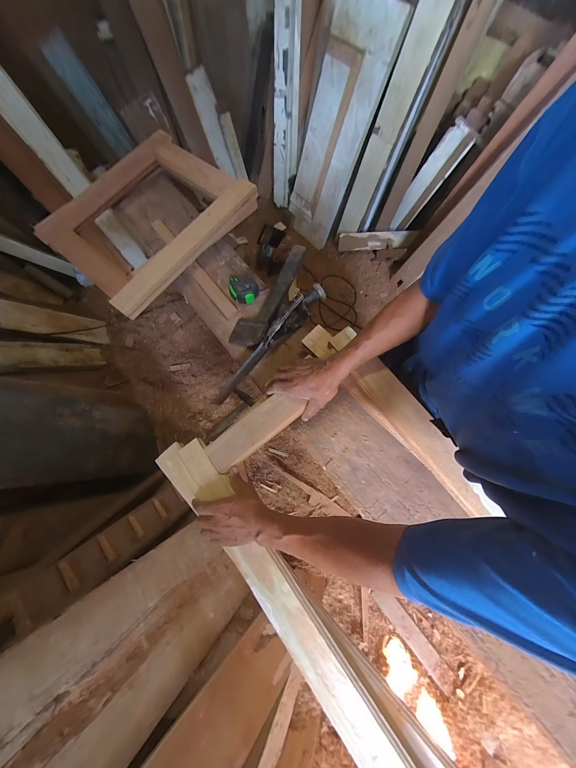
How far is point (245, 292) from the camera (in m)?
0.67
